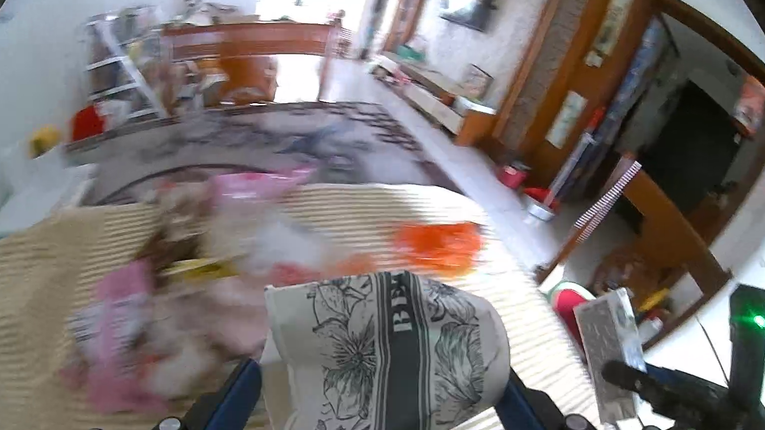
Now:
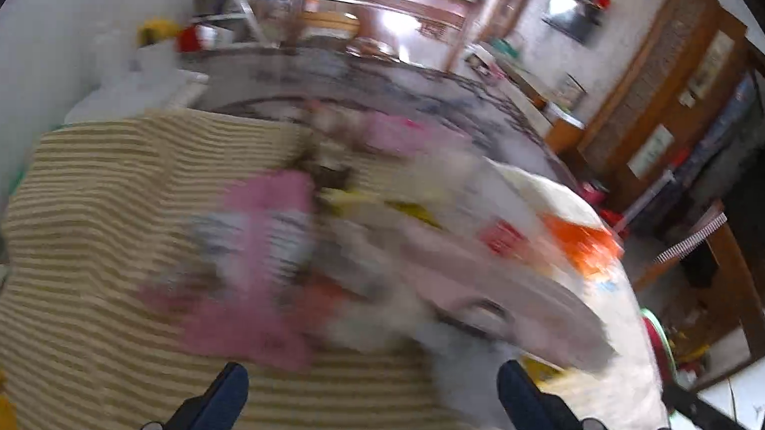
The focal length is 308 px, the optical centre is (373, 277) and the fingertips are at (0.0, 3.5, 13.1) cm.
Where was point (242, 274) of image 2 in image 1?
[100, 351]
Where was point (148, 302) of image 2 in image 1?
[65, 378]
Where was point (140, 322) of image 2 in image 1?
[63, 395]
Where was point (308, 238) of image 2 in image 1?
[142, 314]
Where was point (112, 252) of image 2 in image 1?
[41, 342]
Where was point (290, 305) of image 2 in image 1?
[132, 368]
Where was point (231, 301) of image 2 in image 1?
[99, 372]
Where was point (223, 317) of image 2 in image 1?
[100, 383]
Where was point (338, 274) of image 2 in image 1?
[149, 341]
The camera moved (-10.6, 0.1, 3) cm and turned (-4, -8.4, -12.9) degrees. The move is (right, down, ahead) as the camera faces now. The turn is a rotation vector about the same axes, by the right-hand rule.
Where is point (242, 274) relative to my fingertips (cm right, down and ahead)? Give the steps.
Match in image 1: (100, 351)
Lens distortion: too large to triangulate
Estimated depth ≈ 14.1 cm
Right of the camera ≈ -6.4 cm
Down from the camera ≈ -0.1 cm
From the fingertips = (right, down, depth) − fingertips = (-6.4, -0.1, 14.1) − (0.0, 3.5, 13.1) = (-6.4, -3.6, 1.0) cm
Between the fingers? no
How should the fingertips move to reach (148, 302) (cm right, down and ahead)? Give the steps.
Match in image 1: (65, 378)
Lens distortion: too large to triangulate
Estimated depth ≈ 17.8 cm
Right of the camera ≈ -16.3 cm
Down from the camera ≈ 1.8 cm
From the fingertips = (right, down, depth) − fingertips = (-16.3, 1.8, 17.8) − (0.0, 3.5, 13.1) = (-16.3, -1.7, 4.7) cm
Between the fingers? no
